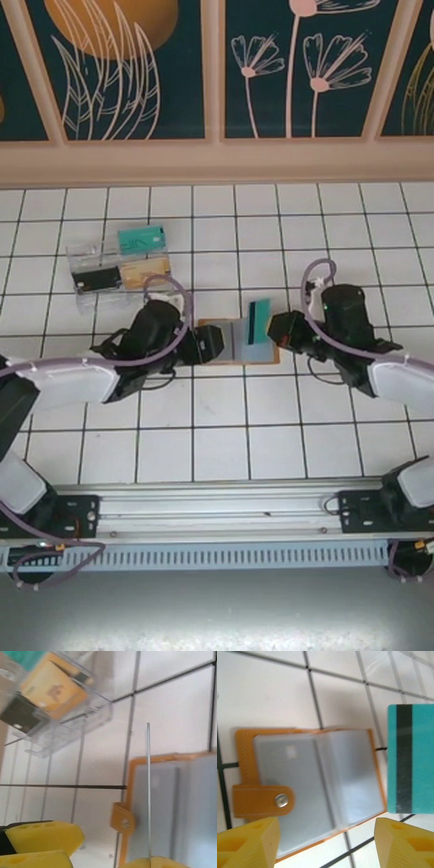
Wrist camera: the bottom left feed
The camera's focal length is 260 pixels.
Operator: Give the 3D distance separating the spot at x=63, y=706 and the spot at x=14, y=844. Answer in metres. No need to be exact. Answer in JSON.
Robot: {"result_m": 0.19}
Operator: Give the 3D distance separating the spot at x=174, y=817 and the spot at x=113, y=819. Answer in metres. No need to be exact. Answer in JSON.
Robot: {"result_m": 0.07}
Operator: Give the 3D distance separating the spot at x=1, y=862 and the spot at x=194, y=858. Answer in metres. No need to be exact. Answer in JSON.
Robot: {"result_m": 0.12}
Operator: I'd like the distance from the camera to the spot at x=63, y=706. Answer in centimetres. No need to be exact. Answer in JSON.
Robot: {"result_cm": 34}
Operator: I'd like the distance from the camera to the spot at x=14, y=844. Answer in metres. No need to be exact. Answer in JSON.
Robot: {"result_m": 0.22}
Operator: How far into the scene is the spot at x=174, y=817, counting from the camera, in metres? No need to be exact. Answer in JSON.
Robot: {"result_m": 0.19}
